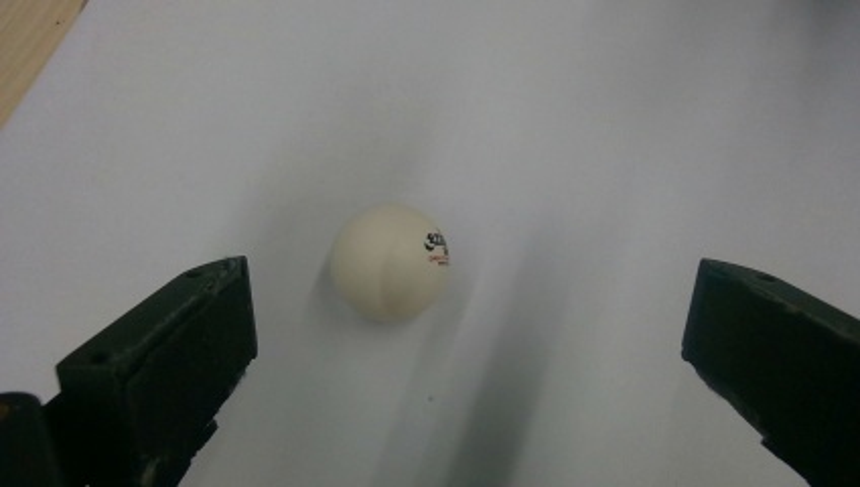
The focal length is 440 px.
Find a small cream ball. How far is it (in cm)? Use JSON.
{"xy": [392, 262], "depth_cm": 14.0}
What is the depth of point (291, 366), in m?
0.172
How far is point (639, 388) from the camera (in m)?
0.153
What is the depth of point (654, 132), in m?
0.182
